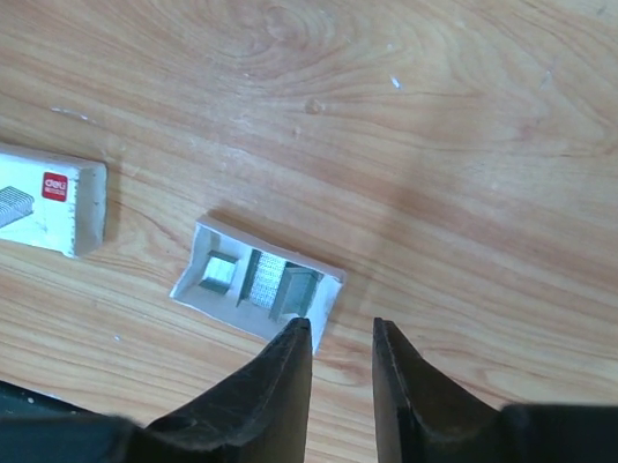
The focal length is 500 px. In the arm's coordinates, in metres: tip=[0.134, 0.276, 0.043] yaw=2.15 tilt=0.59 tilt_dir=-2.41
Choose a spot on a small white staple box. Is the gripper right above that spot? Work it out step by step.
Small white staple box: pixel (5, 191)
Spot straight below the gripper: (330, 311)
Offset right in the picture ≈ -0.105 m
Offset up in the picture ≈ 0.042 m
Picture right, in the arm's axes = (cos(yaw), sin(yaw)) = (cos(2.15), sin(2.15)) = (-0.547, 0.837)
Picture up, in the arm's axes = (-sin(yaw), cos(yaw)) = (-0.837, -0.547)
Move = offset right × picture right + offset up × picture up = -0.105 × (-0.547, 0.837) + 0.042 × (-0.837, -0.547) = (0.022, -0.111) m
New position = tip + move = (0.134, 0.276) + (0.022, -0.111) = (0.156, 0.165) m
Distance to move = √(0.022² + (-0.111)²) = 0.113 m
Lined up (within 0.02 m)? 0.113 ≥ 0.02, so no
